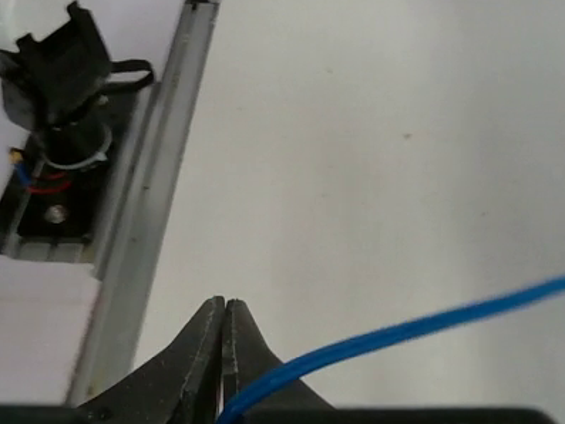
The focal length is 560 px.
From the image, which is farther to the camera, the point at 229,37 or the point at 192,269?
the point at 229,37

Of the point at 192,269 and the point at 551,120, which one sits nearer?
the point at 192,269

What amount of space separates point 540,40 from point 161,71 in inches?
15.62

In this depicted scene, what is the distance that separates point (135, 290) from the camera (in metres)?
0.44

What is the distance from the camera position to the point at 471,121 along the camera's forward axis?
53.4 cm

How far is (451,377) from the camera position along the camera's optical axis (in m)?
0.38

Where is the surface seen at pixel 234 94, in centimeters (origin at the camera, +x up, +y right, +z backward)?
(11.9, -5.0, -57.5)

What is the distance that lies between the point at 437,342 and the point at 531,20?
1.336 feet

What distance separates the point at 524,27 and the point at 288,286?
1.324ft

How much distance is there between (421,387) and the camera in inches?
14.82

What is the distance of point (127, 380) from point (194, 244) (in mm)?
375

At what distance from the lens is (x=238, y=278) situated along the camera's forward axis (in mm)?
438

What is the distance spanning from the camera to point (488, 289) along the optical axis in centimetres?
42.2

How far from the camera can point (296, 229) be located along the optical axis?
0.47 meters

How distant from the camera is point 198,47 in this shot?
0.64 m

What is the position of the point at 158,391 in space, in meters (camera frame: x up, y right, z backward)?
(-0.027, -0.019, -0.082)

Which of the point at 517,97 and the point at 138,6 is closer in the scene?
the point at 517,97
